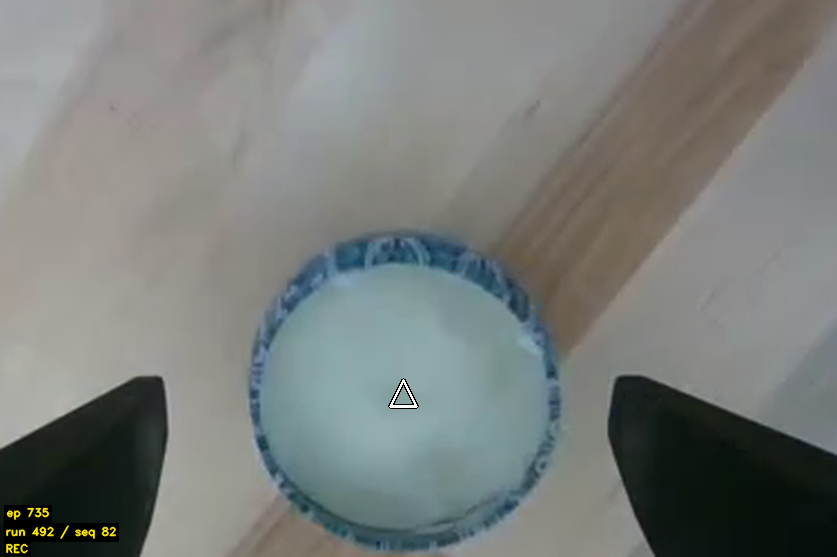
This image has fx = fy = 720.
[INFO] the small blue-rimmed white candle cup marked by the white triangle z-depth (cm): 15.1
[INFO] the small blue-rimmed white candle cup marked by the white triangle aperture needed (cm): 6.4
